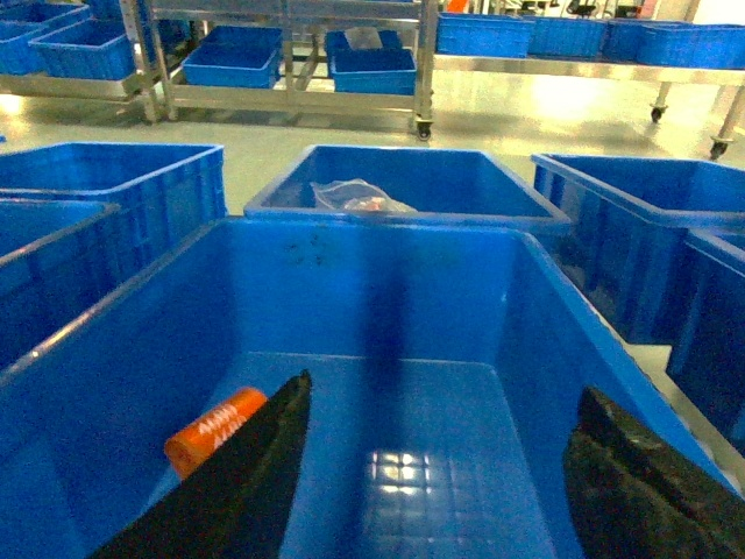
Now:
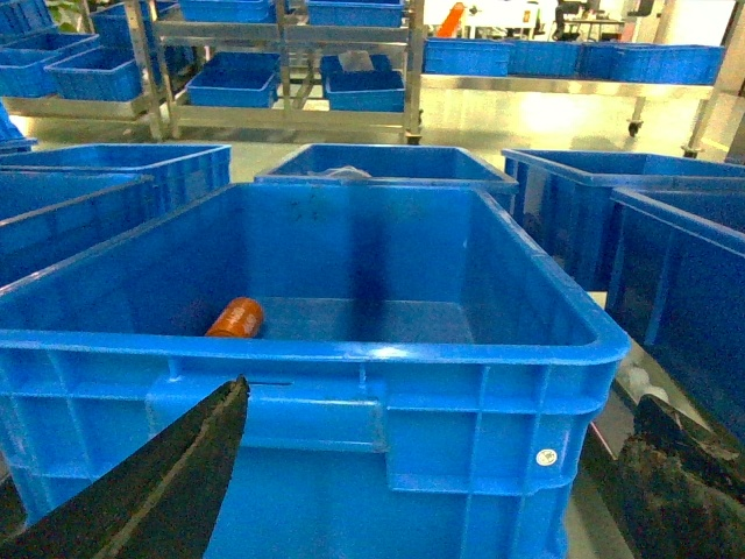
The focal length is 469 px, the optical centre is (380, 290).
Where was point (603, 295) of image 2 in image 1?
[665, 349]
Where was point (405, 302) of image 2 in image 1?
[428, 362]
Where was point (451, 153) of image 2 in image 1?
[474, 158]
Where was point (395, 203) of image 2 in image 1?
[418, 247]
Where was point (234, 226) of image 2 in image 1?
[219, 274]
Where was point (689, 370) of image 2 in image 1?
out of view
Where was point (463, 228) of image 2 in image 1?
[502, 279]
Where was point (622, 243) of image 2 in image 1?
[698, 301]
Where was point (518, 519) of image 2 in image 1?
out of view
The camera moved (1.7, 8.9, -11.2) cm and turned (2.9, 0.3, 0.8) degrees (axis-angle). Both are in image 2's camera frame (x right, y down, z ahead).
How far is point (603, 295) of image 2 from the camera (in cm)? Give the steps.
Match in image 1: (665, 349)
Lens distortion: small
With the camera's turn undone = (665, 349) rotated by (-2.9, -0.3, -0.8) degrees = (665, 369)
Disparity in y = 369 - 295 = 74 px
Pixels from centre = 369 - 290 = 79 px
Depth = (focal length × move down - pixels from centre × move ahead) / disparity = (469 × 8.9 - 79 × (-11.2)) / 74 = (4174.1 - (-884.8)) / 74 = 5058.9 / 74 = 68.4 cm
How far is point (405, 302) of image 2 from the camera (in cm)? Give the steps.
Match in image 1: (428, 362)
Lens distortion: small
With the camera's turn undone = (428, 362) rotated by (-2.9, -0.3, -0.8) degrees = (427, 386)
Disparity in y = 386 - 302 = 84 px
Pixels from centre = 386 - 290 = 96 px
Depth = (focal length × move down - pixels from centre × move ahead) / disparity = (469 × 8.9 - 96 × (-11.2)) / 84 = (4174.1 - (-1075.2)) / 84 = 5249.3 / 84 = 62.5 cm
